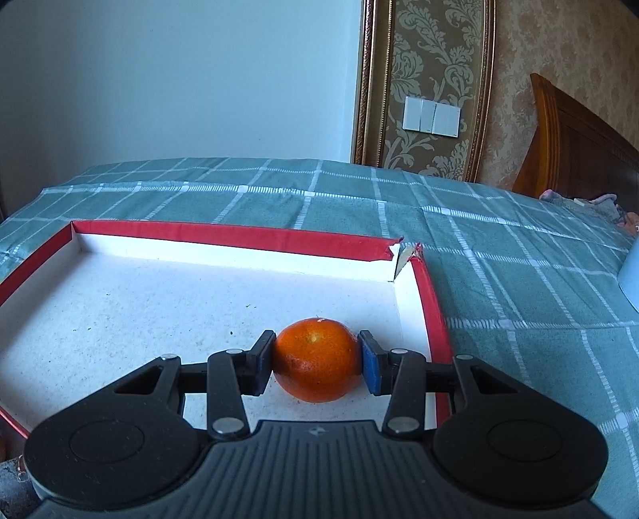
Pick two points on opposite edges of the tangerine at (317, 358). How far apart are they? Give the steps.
Actual size ≈ 3.8 cm
Edge pixels: (317, 317), (317, 403)
Size in pixels = 403 − 317 = 86 px
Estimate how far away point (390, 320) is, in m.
0.191
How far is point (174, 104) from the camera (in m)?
0.620
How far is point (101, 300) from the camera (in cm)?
18.3
